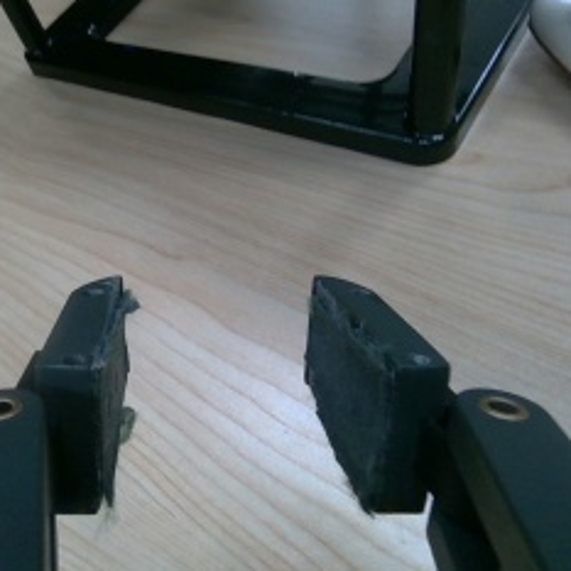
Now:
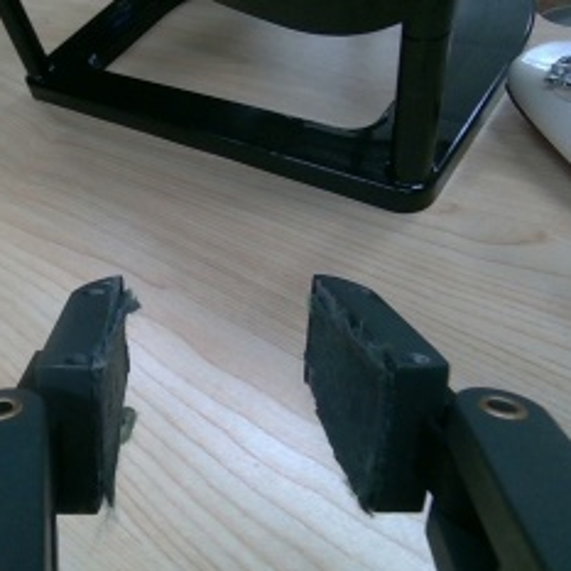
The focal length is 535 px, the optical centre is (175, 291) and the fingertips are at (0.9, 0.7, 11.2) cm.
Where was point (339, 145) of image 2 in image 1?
[352, 100]
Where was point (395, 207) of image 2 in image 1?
[416, 160]
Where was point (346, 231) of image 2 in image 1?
[365, 189]
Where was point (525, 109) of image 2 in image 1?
[551, 47]
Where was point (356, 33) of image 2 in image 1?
out of view
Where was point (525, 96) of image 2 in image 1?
[551, 33]
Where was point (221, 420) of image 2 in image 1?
[248, 389]
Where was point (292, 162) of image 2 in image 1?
[304, 122]
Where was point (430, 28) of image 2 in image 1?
out of view
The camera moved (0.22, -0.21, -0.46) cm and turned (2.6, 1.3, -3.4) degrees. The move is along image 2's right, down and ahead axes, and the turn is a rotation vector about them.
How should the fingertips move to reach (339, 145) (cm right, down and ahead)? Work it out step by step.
Same point in image 1: (352, 100)
Lens distortion: small
Corrected for the turn = (352, 100) rotated by (-2.6, -1.3, 3.4) degrees = (346, 138)
Shift in x = 346 - 339 = 7 px, too small to triangulate
Depth by eye ≈ 24.5 cm
Right of the camera = (x - centre x) · depth / focal length = (339 - 175) · 24.5 / 535 = 7.5 cm
Down from the camera = (y - centre y) · depth / focal length = (145 - 291) · 24.5 / 535 = -6.7 cm
From the fingertips = (right, down, depth) - fingertips = (7.5, -6.7, 24.5) - (0.9, 0.7, 11.2) = (6.6, -7.4, 13.3) cm
Between the fingers? no
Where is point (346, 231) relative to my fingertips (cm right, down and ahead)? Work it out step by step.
Same point in image 1: (365, 189)
Lens distortion: small
Corrected for the turn = (365, 189) rotated by (-2.6, -1.3, 3.4) degrees = (355, 226)
Shift in x = 355 - 346 = 9 px, too small to triangulate
Depth by eye ≈ 23.0 cm
Right of the camera = (x - centre x) · depth / focal length = (346 - 175) · 23.0 / 535 = 7.4 cm
Down from the camera = (y - centre y) · depth / focal length = (231 - 291) · 23.0 / 535 = -2.6 cm
From the fingertips = (right, down, depth) - fingertips = (7.4, -2.6, 23.0) - (0.9, 0.7, 11.2) = (6.5, -3.3, 11.8) cm
Between the fingers? no
